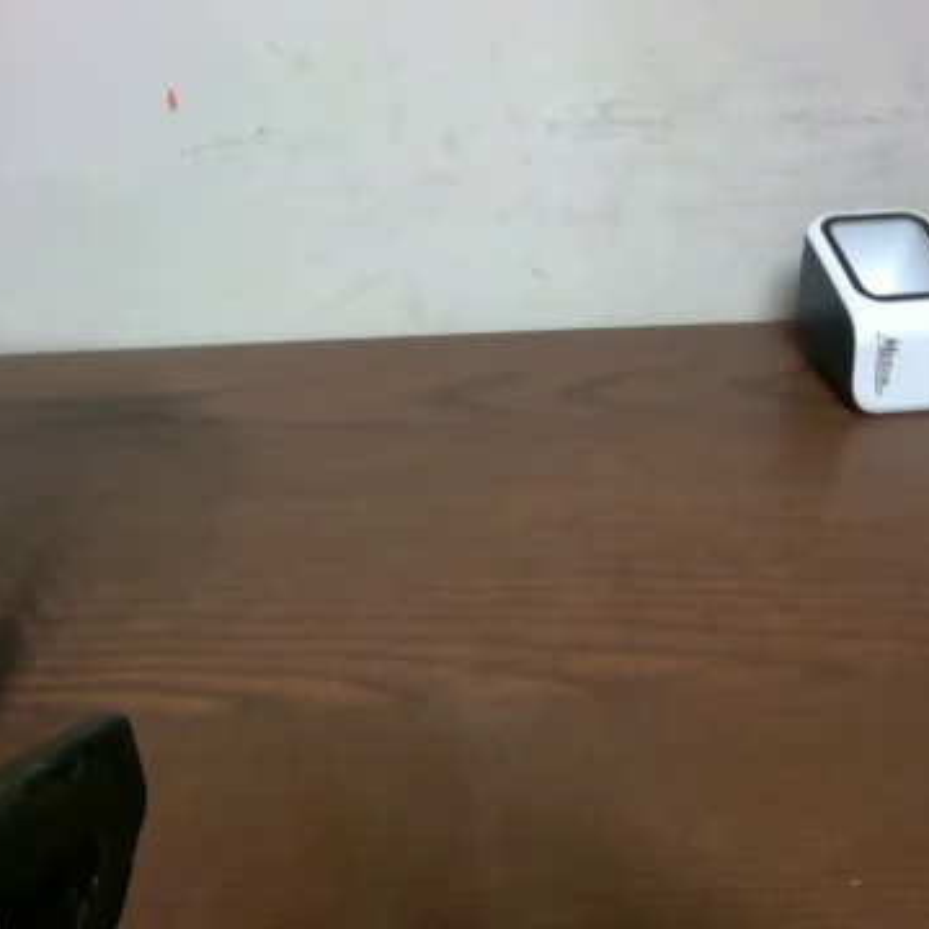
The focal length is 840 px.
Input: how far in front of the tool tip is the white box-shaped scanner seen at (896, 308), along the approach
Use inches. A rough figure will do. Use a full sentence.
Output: In the pointing direction, the distance still to close between the jaws and the white box-shaped scanner seen at (896, 308) is 16 inches.
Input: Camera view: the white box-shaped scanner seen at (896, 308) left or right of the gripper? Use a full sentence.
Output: To center on the white box-shaped scanner seen at (896, 308), the arm must translate right.
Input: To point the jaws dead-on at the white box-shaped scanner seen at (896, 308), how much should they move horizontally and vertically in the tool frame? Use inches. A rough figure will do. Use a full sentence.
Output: Aligning the claw with the white box-shaped scanner seen at (896, 308) in the gripper's frame takes 8 inches to the right and 2 inches down.
